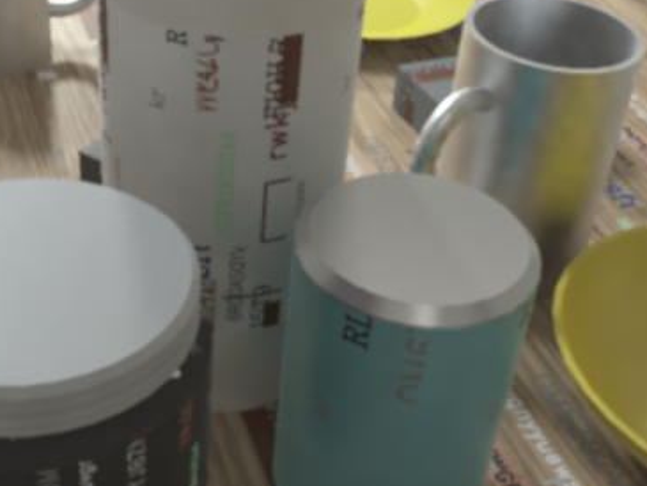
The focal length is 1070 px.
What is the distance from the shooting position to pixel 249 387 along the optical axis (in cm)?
40.0

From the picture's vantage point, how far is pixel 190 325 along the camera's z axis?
0.246 meters

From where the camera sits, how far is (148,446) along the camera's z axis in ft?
0.788

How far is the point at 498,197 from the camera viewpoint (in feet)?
1.462

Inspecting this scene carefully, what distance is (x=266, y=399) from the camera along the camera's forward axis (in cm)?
40.8

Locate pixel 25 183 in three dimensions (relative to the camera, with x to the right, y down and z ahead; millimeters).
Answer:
(-77, -15, 275)

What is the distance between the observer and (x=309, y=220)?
1.047ft

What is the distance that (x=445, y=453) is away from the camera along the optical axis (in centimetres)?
32.5

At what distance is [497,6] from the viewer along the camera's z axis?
0.458 meters

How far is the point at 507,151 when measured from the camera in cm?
43.2

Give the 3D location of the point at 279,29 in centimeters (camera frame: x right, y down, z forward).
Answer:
(-1.3, -6.3, 31.3)
